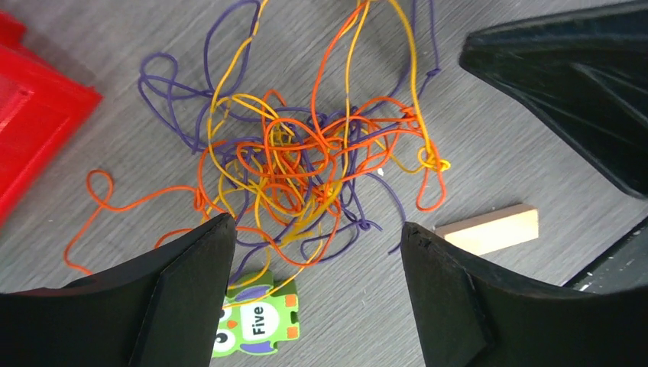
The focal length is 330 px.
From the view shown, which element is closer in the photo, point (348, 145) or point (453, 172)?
point (348, 145)

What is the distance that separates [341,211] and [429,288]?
0.122 meters

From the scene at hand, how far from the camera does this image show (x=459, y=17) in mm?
210

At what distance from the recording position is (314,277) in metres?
0.238

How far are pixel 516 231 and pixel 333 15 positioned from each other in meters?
0.197

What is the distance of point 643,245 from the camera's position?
286 millimetres

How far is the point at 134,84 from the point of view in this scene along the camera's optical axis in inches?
7.35

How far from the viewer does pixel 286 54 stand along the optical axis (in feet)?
0.647

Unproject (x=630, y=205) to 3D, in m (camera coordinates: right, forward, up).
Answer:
(0.257, 0.273, -0.018)

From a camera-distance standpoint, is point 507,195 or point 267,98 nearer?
point 267,98

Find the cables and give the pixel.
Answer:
[306,160]

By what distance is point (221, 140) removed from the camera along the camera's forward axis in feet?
0.666

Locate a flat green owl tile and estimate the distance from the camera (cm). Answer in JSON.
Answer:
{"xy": [256, 321], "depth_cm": 21.8}

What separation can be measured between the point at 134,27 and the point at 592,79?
21.0 cm

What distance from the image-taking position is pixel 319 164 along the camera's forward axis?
21.5 cm

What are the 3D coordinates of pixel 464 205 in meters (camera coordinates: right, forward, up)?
(0.105, 0.245, -0.016)

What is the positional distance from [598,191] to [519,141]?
0.091 metres

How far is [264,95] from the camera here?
201 mm

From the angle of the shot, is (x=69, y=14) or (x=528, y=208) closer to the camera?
(x=69, y=14)
